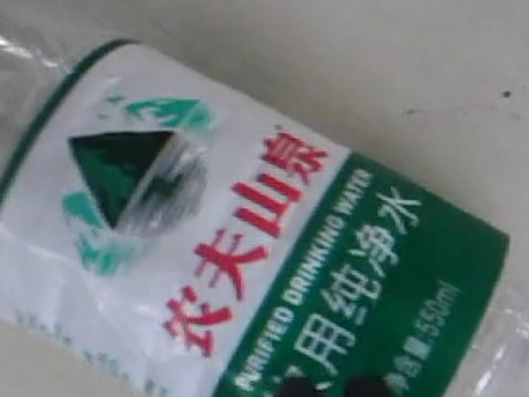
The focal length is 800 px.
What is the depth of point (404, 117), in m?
0.191
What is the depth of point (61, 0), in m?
0.197
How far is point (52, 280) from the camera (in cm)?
16.3
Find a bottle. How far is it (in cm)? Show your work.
Pixel: (127, 207)
Edge pixels: (138, 388), (277, 114)
Span in pixels = sqrt((277 - 138)^2 + (388 - 114)^2) = 307 px
True span: about 6.5 cm
Distance = focal length * true span / span in pixels = 800 * 6.5 / 307 = 16.9 cm
